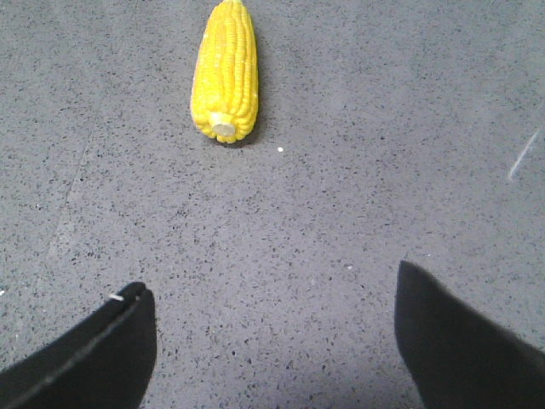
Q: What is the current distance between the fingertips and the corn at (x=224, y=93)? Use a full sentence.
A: The corn at (x=224, y=93) sits 21.9 centimeters from the gripper's fingertips.
